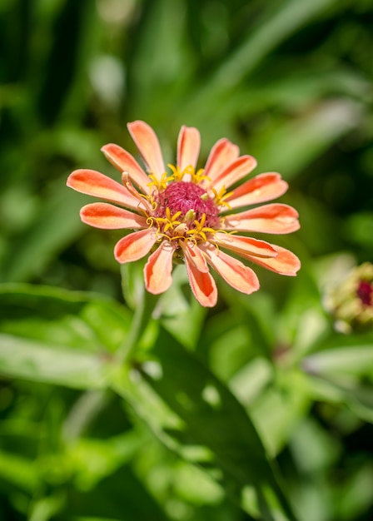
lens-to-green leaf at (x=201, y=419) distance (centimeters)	24
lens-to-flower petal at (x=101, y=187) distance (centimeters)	21
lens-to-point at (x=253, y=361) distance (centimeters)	29
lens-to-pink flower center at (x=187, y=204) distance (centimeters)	22
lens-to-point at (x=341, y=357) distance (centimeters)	28
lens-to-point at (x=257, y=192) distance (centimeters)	23
